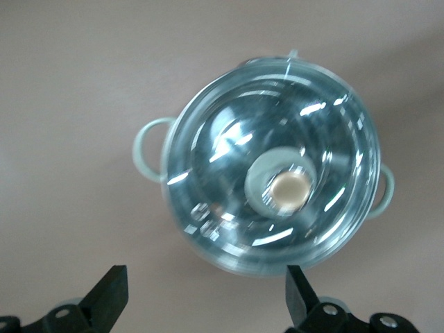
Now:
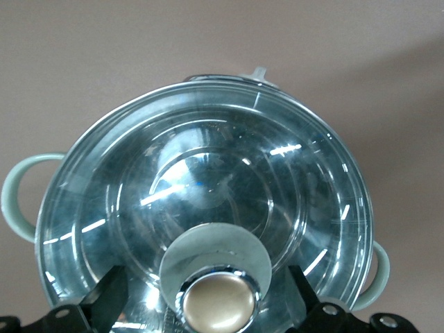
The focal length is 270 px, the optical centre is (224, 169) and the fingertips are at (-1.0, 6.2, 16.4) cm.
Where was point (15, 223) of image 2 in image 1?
[144, 170]
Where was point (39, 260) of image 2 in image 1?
[166, 195]
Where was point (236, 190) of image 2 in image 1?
[278, 141]
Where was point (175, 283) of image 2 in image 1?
[260, 184]
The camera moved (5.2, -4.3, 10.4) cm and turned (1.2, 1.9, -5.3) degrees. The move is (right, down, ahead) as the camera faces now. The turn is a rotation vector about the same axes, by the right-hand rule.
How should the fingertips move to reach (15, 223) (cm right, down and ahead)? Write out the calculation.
Match in image 1: (144, 170)
Lens distortion: small
Without the rotation = (144, 170) rotated by (-1.2, -1.9, 5.3) degrees = (134, 168)
Disparity in x = 134 - 15 = 119 px
Pixels from centre = 134 - 224 = -90 px
Depth = (focal length * move right - pixels from centre * move ahead) / disparity = (270 * 5.2 - (-90) * 10.4) / 119 = (1404 - (-936)) / 119 = 2340 / 119 = 19.7 cm
Right of the camera ~ -15.4 cm
Down from the camera ~ 4.0 cm
Offset = (right, down, depth) - fingertips = (-15.4, 4.0, 19.7) - (-1.0, 6.2, 16.4) = (-14.4, -2.2, 3.3) cm
Between the fingers? no
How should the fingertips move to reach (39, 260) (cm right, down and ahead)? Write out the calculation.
Match in image 1: (166, 195)
Lens distortion: small
Without the rotation = (166, 195) rotated by (-1.2, -1.9, 5.3) degrees = (154, 195)
Disparity in x = 154 - 39 = 115 px
Pixels from centre = 154 - 224 = -70 px
Depth = (focal length * move right - pixels from centre * move ahead) / disparity = (270 * 5.2 - (-70) * 10.4) / 115 = (1404 - (-728)) / 115 = 2132 / 115 = 18.5 cm
Right of the camera ~ -12.9 cm
Down from the camera ~ 6.3 cm
Offset = (right, down, depth) - fingertips = (-12.9, 6.3, 18.5) - (-1.0, 6.2, 16.4) = (-11.9, 0.1, 2.1) cm
Between the fingers? no
